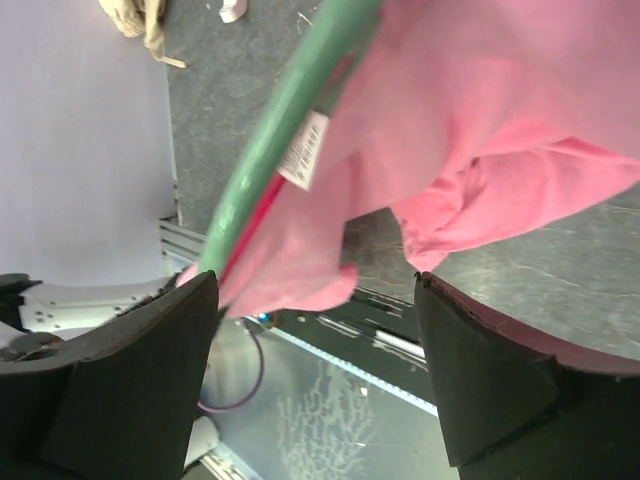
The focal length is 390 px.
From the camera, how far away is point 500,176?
0.353 m

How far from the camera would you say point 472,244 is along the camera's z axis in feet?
1.273

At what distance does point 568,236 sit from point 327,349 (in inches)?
13.55

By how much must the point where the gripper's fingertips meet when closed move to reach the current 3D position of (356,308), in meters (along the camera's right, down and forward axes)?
(0.049, 0.071, 0.360)

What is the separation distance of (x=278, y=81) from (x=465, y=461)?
1.691 ft

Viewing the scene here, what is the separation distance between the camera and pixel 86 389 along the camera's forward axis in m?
0.066

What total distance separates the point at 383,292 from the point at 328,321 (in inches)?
4.31

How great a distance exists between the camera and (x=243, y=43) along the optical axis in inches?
21.91

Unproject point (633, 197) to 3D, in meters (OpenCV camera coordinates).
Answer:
(0.240, -0.034, 0.296)

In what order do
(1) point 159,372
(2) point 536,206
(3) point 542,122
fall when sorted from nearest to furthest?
(1) point 159,372 < (3) point 542,122 < (2) point 536,206

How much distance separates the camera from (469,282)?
39.8cm

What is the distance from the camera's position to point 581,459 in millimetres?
61

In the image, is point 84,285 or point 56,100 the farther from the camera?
point 84,285

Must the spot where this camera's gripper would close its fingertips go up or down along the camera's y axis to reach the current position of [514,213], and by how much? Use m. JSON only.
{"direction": "up", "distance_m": 0.042}

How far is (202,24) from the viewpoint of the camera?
612mm

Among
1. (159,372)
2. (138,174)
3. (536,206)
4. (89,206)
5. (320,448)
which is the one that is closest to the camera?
(159,372)

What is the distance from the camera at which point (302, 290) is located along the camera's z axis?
1.079 ft

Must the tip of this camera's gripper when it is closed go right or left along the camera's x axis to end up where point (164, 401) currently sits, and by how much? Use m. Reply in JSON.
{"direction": "left", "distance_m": 0.038}

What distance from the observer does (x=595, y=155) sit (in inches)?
11.55

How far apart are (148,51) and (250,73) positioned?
336 millimetres

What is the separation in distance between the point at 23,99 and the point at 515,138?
73.7cm

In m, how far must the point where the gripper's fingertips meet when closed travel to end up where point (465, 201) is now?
0.271

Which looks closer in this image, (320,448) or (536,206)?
(536,206)

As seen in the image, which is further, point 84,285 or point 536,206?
point 84,285

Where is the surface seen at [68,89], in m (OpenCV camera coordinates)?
(-0.441, -0.266, 0.677)

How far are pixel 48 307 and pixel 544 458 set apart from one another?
1.994 feet

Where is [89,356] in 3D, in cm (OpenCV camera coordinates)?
(-4.4, 2.2, 7.4)
